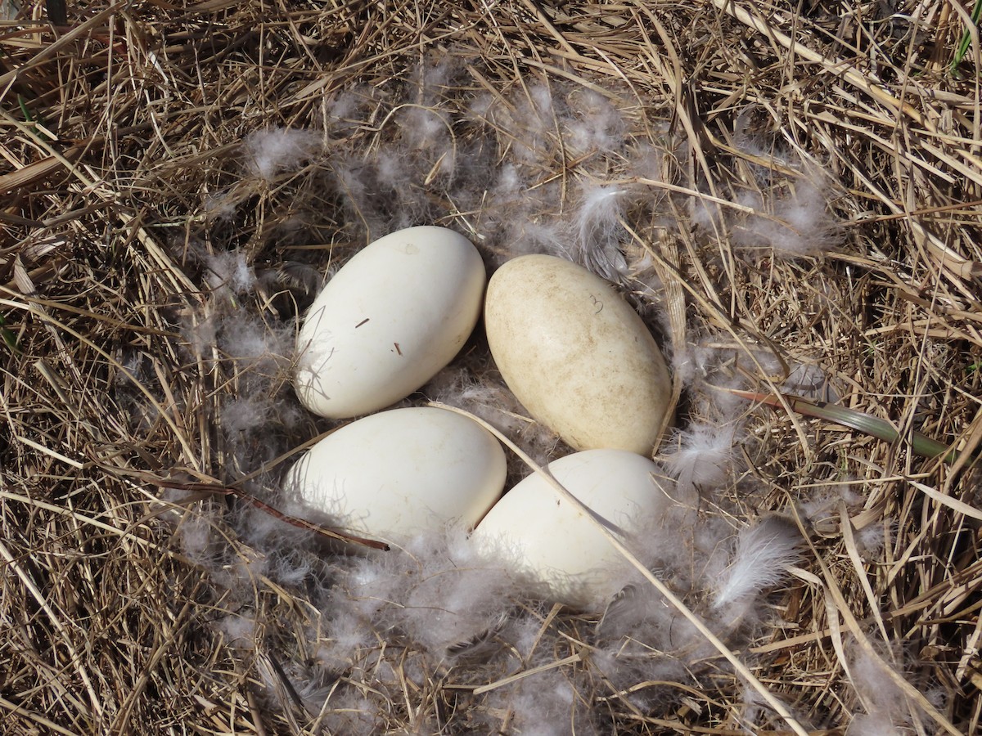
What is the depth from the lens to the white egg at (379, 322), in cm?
63.5
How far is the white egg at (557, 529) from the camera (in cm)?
60.0
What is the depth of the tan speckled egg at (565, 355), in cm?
62.3
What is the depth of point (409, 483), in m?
0.614
